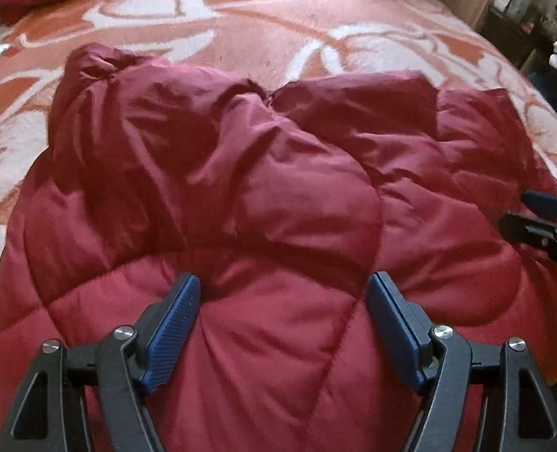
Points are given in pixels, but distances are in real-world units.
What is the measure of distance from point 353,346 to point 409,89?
17.7 centimetres

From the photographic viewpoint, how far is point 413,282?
0.375 feet

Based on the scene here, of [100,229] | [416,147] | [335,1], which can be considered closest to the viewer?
[100,229]

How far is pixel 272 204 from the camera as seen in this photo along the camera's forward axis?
0.123 metres

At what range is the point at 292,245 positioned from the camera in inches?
4.65

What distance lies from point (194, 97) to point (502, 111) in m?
0.284

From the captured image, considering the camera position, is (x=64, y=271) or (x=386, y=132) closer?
(x=64, y=271)

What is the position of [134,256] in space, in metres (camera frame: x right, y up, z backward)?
(-0.066, -0.015, -0.116)

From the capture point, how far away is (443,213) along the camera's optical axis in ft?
0.423

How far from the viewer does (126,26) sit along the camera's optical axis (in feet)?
1.231

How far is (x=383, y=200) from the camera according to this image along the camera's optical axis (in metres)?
0.134

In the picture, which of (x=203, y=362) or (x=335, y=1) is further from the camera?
(x=335, y=1)

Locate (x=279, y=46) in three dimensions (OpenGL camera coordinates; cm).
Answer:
(0.0, 27.7, -36.7)

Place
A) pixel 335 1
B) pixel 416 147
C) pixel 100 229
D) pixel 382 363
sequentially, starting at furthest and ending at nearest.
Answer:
pixel 335 1 → pixel 416 147 → pixel 100 229 → pixel 382 363

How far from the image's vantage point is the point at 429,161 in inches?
5.75

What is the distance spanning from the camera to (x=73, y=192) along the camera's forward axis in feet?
0.386

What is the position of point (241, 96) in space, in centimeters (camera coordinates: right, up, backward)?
(-2.2, 7.6, -15.1)

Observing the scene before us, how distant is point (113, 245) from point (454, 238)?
0.542 ft

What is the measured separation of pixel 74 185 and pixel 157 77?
7.6cm

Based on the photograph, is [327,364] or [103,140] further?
[103,140]

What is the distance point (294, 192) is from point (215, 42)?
36.9cm

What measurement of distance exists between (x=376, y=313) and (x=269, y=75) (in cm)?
32.7

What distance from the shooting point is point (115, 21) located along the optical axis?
1.279 ft
